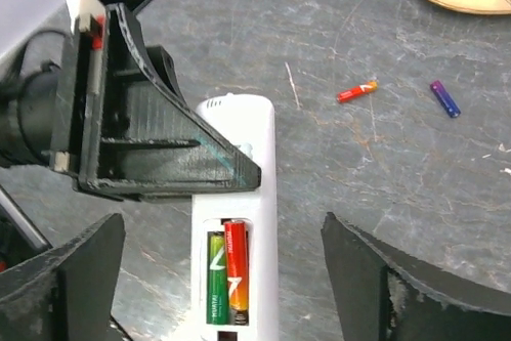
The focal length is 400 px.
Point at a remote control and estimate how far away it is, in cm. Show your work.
Pixel: (263, 236)
Edge pixels: (190, 233), (277, 233)
Span in pixels = 277 - 190 = 87 px
Physical span ≈ 4.4 cm
Depth = focal length · physical span / span in pixels = 400 · 4.4 / 87 = 20.2 cm
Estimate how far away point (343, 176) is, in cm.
40.2
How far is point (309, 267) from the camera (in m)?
0.371
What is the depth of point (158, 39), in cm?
52.9
